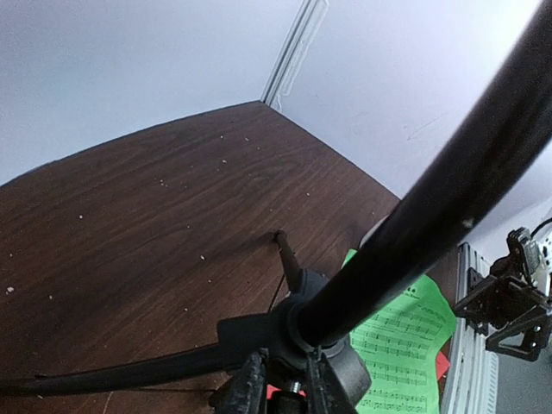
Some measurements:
Prompt: Work out how far left or right the green paper page at (398, 342) is from the claw. (Unit: millimeters) A rough figure will do. Return JSON. Positive means left.
Response: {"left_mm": -165}

Prompt: From this vantage point, how far off is the green paper page at (398, 342) (millimeters)? A rough figure will do. Return JSON.
Response: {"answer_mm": 381}

